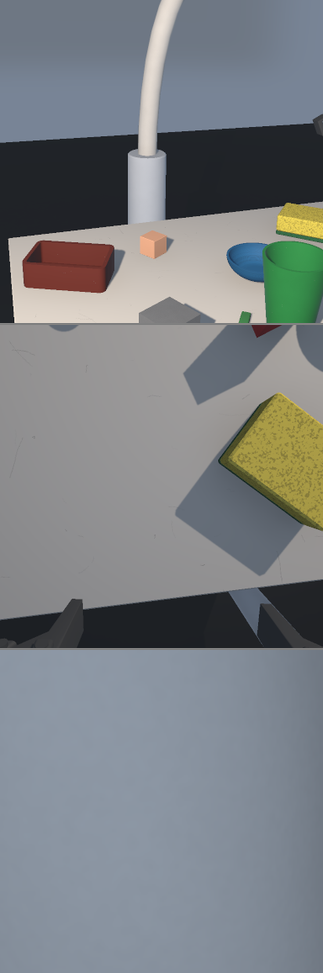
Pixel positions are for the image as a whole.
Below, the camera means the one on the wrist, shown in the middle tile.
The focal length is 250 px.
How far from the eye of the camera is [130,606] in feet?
3.841

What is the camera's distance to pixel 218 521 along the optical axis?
23.1 cm

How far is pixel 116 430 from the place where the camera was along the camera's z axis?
8.79 inches

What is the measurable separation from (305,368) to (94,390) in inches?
7.38

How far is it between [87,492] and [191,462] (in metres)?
0.100

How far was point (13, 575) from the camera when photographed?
0.744 ft

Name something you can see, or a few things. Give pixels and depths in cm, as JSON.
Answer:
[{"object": "sponge", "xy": [296, 462], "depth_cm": 19.8}]

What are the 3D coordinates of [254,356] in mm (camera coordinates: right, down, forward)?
(81, -113, 225)

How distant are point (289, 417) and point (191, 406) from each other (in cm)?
7.9

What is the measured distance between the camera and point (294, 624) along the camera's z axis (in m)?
1.207

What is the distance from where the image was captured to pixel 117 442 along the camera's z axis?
22.4 centimetres

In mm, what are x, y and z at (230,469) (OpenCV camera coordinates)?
(60, -15, 219)

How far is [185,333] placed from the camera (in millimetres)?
221

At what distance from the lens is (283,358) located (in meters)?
0.226

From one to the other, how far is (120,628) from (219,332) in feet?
4.238
